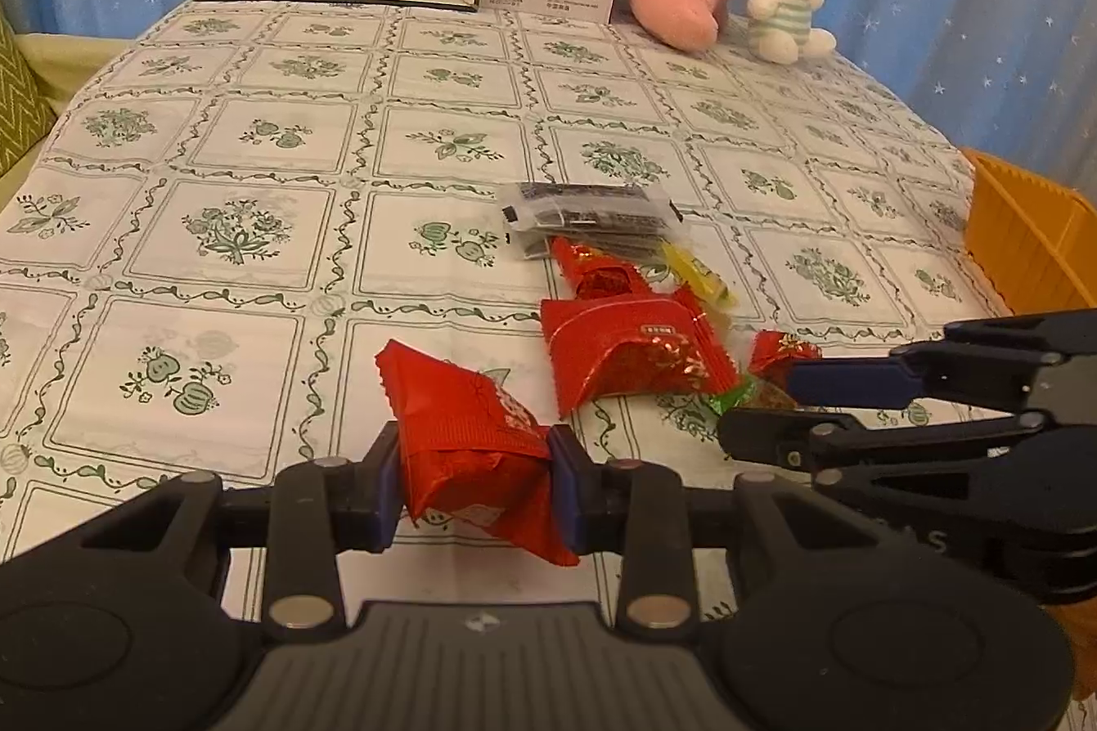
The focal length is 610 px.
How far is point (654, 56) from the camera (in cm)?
50.2
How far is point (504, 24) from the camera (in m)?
0.507
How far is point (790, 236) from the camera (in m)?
0.318
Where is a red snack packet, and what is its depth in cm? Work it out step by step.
Position in the image: (617, 345)
Edge pixels: (631, 296), (645, 392)
Apparent size = sqrt((645 - 631)^2 + (392 - 296)^2) = 97 px
Actual size ≈ 3.5 cm
Distance from the camera = focal length * actual size / apparent size = 610 * 3.5 / 97 = 22.0 cm
